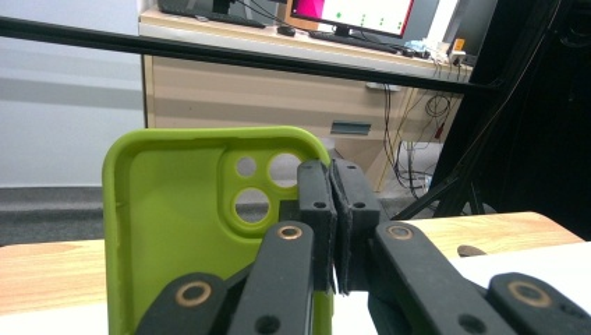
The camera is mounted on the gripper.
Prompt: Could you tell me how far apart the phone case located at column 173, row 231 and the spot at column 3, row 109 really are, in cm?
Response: Around 131.7 cm.

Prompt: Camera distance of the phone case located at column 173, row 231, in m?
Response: Around 0.124 m.

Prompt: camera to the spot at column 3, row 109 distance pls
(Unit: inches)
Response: Around 40.1 in.

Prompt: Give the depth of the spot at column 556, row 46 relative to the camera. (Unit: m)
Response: Around 1.150 m.

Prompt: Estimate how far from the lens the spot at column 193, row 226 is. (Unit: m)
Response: Around 0.125 m.

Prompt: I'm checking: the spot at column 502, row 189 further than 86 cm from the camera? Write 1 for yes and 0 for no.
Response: 1

